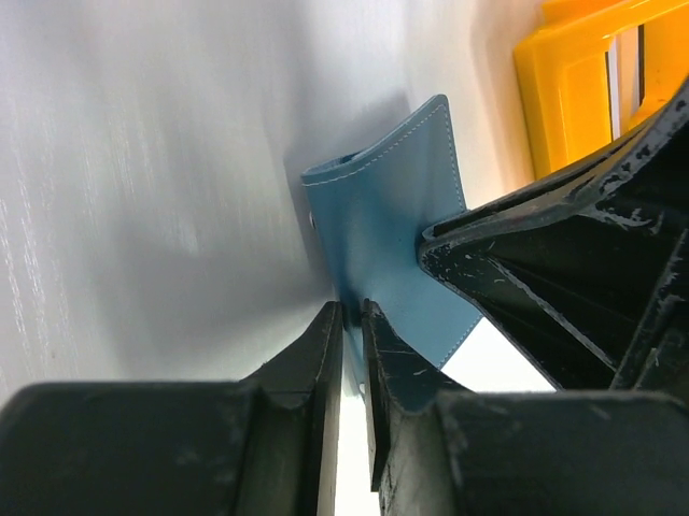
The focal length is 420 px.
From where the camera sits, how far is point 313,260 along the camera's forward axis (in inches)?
5.93

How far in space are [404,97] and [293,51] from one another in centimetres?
5.3

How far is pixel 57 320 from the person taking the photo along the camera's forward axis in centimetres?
10.1

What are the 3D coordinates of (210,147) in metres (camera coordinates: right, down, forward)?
(-0.039, -0.031, 0.118)

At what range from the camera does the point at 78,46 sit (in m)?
0.093

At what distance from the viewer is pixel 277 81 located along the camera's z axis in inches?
5.03

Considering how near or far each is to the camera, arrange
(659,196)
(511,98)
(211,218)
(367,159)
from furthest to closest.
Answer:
(511,98), (367,159), (211,218), (659,196)

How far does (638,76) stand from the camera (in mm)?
280

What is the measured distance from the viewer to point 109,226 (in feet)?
0.343

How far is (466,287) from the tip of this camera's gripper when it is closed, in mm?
43

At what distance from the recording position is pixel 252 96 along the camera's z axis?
0.405 ft

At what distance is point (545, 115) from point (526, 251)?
0.108 metres

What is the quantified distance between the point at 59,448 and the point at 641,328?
3.92 inches

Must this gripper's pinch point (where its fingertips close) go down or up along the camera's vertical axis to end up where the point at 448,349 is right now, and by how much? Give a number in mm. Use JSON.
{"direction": "down", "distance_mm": 24}

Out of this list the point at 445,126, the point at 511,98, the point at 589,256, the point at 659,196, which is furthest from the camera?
the point at 511,98

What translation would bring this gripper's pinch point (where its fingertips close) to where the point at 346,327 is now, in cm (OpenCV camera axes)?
(-0.2, 0.6, 0.6)

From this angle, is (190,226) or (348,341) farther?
(348,341)

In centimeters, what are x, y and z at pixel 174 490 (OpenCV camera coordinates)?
(-1.2, 1.6, 2.9)

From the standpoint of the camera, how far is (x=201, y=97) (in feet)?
0.373

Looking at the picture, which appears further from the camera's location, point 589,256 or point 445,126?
point 445,126

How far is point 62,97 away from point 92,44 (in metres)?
0.014

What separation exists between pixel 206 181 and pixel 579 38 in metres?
0.161

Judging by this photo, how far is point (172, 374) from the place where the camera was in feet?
0.403

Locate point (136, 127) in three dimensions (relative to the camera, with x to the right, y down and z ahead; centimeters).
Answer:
(-5.4, -3.3, 10.4)

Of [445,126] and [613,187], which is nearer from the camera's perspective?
[613,187]

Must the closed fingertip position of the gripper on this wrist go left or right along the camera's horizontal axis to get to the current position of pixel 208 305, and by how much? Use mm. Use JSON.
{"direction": "left", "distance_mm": 44}

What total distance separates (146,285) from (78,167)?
3.4 cm
